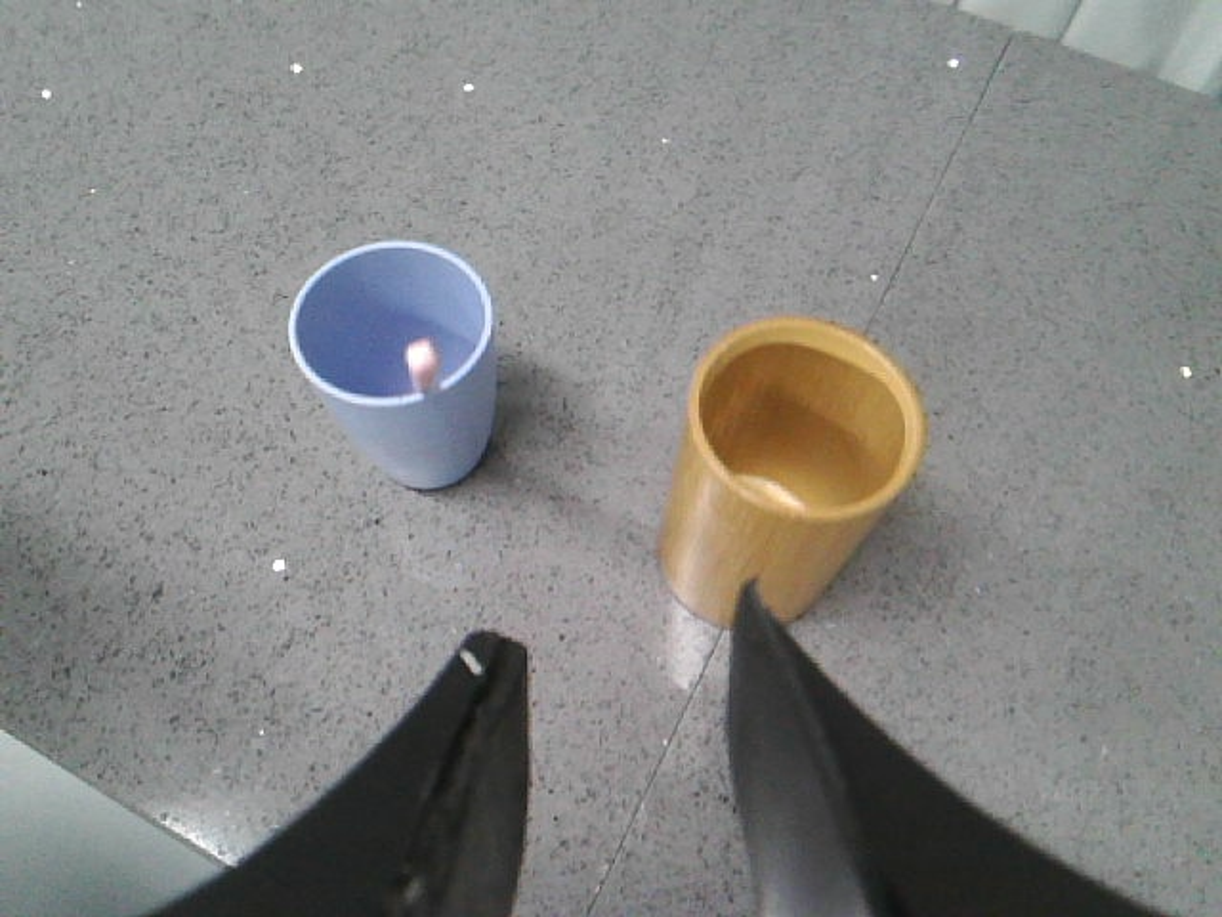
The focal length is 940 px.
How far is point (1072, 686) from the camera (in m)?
0.416
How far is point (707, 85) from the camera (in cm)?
58.9
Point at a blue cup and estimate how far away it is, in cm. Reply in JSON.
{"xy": [379, 297], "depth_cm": 40.4}
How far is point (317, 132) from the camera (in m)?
0.560
